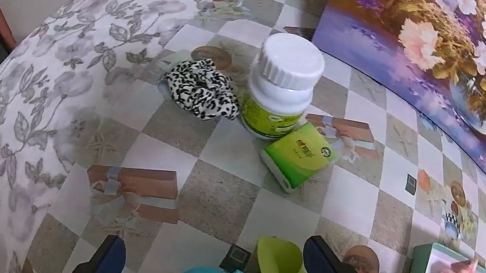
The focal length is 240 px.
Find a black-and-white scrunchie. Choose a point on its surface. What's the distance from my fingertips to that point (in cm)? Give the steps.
Where the fingertips would meet: pixel (212, 235), depth ≈ 13.1 cm
Black-and-white scrunchie: pixel (199, 88), depth ≈ 23.3 cm
Ahead = object depth − fingertip depth = 23.3 − 13.1 = 10.2 cm
Right of the fingertips ≈ -1.3 cm
Down from the fingertips ≈ -11.8 cm
Straight-line distance = √(ahead² + right² + down²) = √(10.2² + (-1.3)² + (-11.8)²) = 15.7 cm
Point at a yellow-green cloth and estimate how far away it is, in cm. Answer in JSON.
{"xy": [281, 263], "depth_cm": 18.4}
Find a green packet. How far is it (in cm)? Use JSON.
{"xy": [294, 158], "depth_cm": 21.5}
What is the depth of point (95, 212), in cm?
21.2
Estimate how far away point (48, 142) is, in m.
0.24
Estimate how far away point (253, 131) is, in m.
0.24
